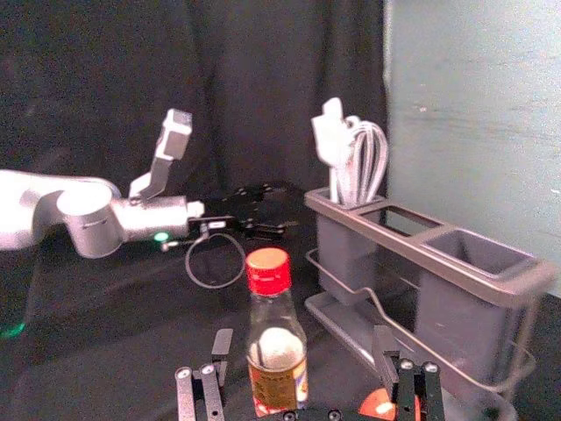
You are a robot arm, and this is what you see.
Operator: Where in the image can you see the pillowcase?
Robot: not found
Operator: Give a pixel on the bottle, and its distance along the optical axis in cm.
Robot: (x=279, y=369), 24.8 cm
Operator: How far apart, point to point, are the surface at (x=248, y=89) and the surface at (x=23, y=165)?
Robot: 53.3 cm
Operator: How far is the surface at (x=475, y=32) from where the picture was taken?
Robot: 72.1 cm
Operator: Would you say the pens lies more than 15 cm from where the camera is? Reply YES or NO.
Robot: can't see any pens
